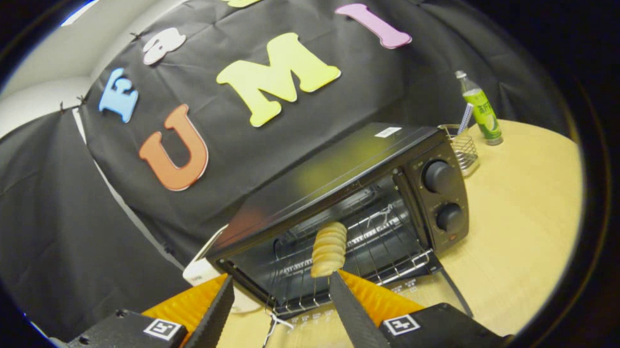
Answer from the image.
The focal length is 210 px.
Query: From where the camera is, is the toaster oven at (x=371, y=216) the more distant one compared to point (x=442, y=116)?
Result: No.
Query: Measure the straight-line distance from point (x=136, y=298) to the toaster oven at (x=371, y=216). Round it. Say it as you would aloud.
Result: Ninety-one centimetres.
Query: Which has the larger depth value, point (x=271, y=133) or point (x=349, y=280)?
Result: Point (x=271, y=133).
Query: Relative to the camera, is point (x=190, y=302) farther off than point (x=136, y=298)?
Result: No.
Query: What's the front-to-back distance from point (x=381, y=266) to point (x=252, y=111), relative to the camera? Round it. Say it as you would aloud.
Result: Thirty-nine centimetres.
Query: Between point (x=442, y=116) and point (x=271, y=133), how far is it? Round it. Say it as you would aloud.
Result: Fifty-eight centimetres.
